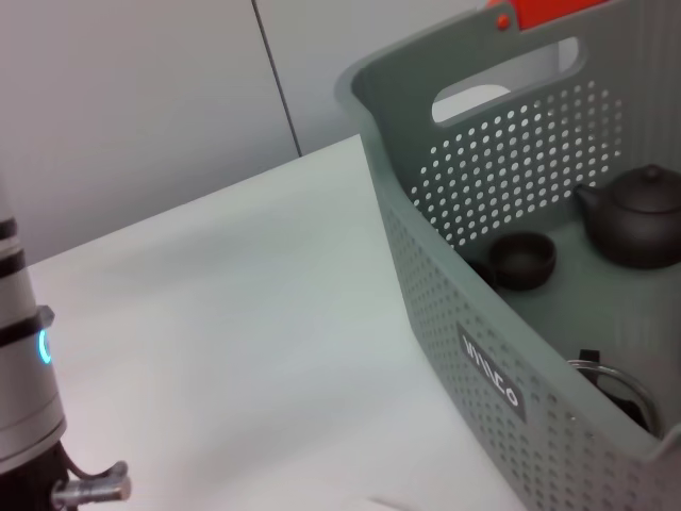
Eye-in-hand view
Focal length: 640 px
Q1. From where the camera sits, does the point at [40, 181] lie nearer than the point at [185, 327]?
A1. no

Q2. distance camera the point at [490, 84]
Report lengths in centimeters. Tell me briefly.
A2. I'd say 79.1 centimetres.

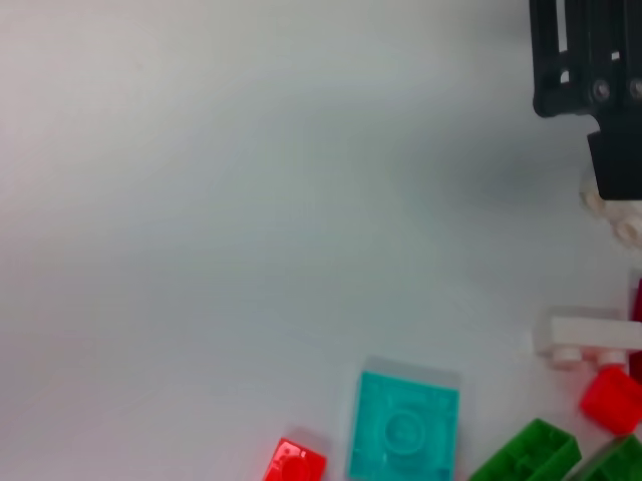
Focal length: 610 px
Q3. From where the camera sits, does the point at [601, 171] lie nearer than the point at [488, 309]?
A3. yes

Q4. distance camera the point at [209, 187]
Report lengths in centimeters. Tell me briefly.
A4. I'd say 21.5 centimetres.

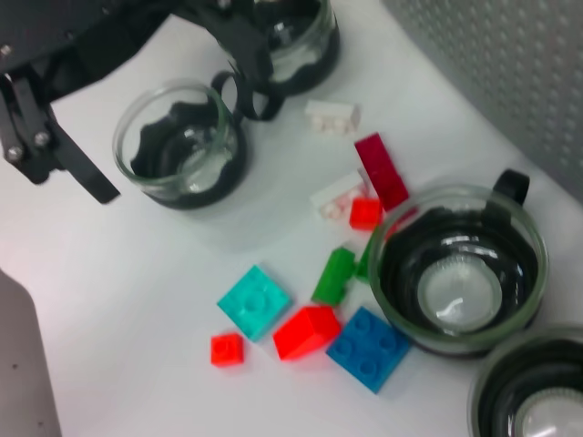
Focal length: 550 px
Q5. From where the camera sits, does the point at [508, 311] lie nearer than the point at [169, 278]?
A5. yes

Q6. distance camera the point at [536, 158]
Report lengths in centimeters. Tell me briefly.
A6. I'd say 28.4 centimetres.

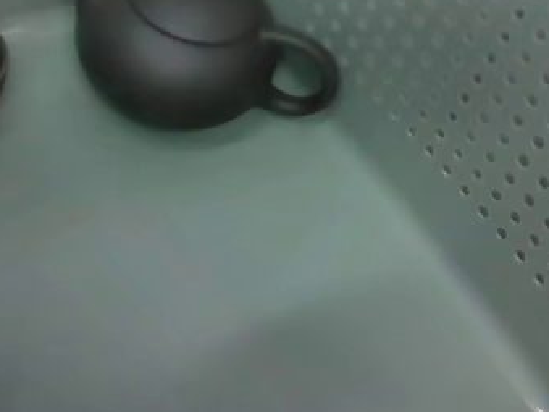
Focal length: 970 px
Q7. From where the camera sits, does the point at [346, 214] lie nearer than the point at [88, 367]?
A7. no

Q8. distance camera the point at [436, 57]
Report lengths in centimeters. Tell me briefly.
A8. I'd say 35.5 centimetres.

